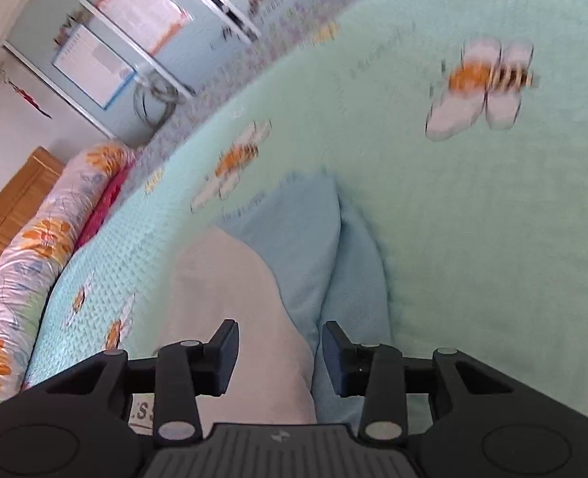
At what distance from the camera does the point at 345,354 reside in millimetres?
92

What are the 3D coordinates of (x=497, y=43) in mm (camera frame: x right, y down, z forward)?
(196, -188, 258)

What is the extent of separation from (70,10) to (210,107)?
1.903 m

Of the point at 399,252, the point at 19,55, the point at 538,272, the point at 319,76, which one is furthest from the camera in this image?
the point at 19,55

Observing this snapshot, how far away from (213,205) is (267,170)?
10.4 cm

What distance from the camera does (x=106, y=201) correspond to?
4.398 ft

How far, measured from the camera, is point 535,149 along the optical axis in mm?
176

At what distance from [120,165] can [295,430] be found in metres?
1.688

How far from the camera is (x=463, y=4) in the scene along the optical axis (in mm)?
344

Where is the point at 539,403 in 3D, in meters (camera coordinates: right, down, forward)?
(0.052, 0.034, 0.055)

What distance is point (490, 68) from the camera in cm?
24.5

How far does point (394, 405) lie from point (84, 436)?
0.198 ft

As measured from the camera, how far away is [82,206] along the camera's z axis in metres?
1.208

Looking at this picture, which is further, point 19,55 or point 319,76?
point 19,55

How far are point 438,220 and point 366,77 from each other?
0.872 feet

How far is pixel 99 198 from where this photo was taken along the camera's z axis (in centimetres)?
133.2

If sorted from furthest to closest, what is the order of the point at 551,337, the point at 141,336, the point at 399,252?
1. the point at 141,336
2. the point at 399,252
3. the point at 551,337

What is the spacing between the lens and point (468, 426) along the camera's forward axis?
0.054m

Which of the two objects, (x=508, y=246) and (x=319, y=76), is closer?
(x=508, y=246)

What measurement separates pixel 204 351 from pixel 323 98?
16.43 inches

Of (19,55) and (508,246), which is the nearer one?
(508,246)

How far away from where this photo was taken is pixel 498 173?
18.9 centimetres

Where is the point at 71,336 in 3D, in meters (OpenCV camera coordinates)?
(-0.482, 0.210, 0.633)
